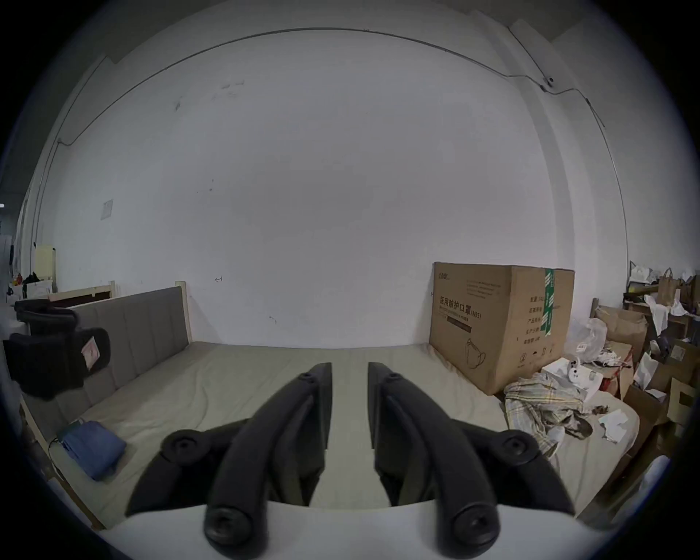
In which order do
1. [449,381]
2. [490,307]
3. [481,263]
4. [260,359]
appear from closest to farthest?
[490,307] → [449,381] → [260,359] → [481,263]

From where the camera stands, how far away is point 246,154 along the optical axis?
988 mm

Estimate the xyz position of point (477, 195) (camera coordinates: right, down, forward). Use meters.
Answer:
(0.844, -0.562, 1.125)

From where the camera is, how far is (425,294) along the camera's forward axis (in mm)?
1168

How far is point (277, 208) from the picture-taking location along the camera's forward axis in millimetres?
1043

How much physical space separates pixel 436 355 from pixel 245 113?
1882mm

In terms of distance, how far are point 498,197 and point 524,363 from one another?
3.667 ft

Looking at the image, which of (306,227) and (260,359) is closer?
(260,359)

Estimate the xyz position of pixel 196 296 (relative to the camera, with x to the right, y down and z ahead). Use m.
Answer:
(-0.929, 0.096, 1.029)

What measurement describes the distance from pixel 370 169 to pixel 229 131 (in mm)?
956

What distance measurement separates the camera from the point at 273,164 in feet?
3.331

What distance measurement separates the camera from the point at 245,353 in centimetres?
97.0

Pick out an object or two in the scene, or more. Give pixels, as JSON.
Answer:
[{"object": "crumpled plaid shirt", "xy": [541, 406]}, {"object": "folded blue cloth", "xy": [92, 450]}]

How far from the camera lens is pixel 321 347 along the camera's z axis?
1.132 metres

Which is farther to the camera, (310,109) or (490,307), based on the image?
(310,109)

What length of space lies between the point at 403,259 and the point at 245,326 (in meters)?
0.980

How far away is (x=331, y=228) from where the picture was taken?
1082 mm

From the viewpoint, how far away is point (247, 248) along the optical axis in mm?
1045
